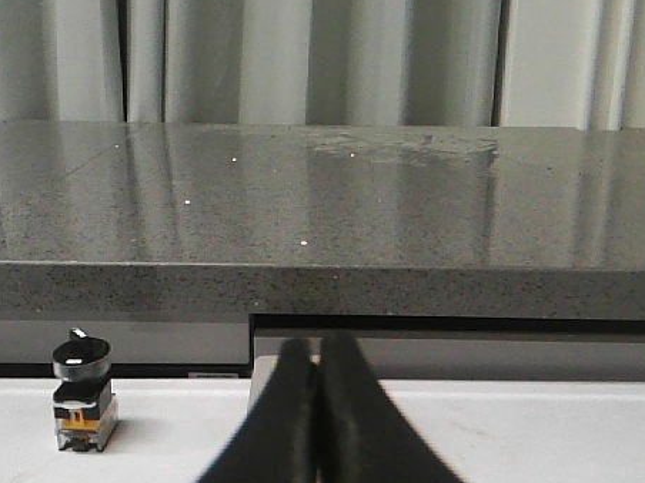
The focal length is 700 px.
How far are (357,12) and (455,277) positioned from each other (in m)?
0.69

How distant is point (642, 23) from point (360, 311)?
0.82 metres

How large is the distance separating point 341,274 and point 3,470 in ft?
0.83

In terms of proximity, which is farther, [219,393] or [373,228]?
[373,228]

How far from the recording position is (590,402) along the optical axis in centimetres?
53.8

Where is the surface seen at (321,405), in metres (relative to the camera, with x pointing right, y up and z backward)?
(0.000, -0.021, -0.091)

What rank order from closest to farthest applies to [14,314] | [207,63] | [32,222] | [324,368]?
1. [324,368]
2. [14,314]
3. [32,222]
4. [207,63]

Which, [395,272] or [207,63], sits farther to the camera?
[207,63]

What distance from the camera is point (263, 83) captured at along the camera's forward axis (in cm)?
111.0

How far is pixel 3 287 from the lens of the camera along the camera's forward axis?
1.694ft

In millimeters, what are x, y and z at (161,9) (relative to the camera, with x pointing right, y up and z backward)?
(-239, 346, -1026)

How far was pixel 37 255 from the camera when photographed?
527 millimetres

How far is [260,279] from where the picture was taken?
0.52m

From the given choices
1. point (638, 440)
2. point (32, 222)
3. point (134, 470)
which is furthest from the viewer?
point (32, 222)

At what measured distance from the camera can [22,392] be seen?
53.1cm

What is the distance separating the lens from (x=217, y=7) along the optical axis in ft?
3.49

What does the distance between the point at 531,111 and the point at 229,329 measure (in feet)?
2.55

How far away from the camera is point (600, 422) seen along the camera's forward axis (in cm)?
51.3

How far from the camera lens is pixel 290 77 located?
3.579 feet

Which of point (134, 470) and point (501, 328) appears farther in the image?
point (501, 328)

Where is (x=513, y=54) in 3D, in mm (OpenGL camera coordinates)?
(303, 297, -1109)

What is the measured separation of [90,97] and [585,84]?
30.61 inches

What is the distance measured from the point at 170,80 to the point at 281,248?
0.60 metres
